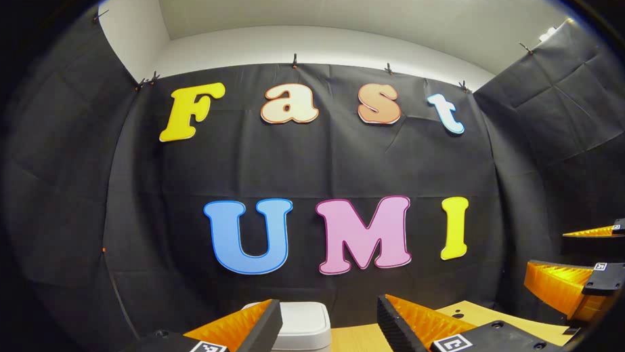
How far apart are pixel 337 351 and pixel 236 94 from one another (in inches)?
48.98

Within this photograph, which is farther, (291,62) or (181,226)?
(291,62)

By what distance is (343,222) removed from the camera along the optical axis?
0.755 metres

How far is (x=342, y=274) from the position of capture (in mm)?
716

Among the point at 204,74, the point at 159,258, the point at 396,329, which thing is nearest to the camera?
the point at 396,329

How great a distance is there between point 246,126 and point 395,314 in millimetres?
871

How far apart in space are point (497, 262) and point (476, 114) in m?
0.893

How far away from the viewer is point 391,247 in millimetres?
729

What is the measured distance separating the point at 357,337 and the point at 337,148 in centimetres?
85.0

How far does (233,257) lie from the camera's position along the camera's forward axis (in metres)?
0.713

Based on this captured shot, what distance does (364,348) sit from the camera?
502 millimetres

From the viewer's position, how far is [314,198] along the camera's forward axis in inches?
30.78

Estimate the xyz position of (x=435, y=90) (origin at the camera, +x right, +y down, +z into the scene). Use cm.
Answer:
(64.5, -53.9, 94.8)

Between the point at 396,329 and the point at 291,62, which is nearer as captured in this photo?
the point at 396,329

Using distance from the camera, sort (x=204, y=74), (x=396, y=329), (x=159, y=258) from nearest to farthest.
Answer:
(x=396, y=329) → (x=159, y=258) → (x=204, y=74)

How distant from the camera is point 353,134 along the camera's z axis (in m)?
0.852

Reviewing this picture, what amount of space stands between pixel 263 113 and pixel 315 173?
1.212 ft

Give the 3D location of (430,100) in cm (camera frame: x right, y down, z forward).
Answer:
(58.4, -44.8, 91.1)

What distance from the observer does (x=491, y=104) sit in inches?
32.93

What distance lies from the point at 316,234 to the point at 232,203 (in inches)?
13.14

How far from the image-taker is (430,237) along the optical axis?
734 millimetres

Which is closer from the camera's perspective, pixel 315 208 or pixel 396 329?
pixel 396 329

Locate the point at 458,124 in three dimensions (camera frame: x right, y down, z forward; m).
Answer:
(0.712, -0.308, 0.871)
